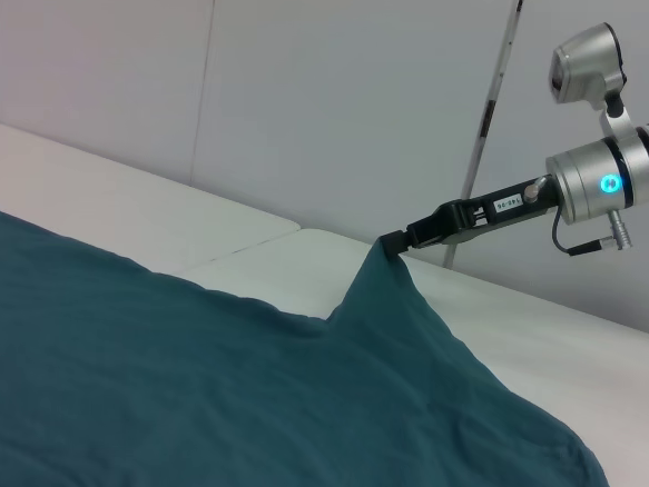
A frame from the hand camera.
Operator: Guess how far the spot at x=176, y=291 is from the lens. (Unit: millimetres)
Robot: about 569 mm
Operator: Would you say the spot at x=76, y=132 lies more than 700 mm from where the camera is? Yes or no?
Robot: yes
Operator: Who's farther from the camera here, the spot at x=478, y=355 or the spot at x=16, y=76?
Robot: the spot at x=16, y=76
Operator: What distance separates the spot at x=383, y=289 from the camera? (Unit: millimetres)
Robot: about 554 mm
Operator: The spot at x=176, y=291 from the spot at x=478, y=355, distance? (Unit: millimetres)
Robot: about 260 mm
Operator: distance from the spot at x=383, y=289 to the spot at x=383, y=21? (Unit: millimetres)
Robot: about 370 mm
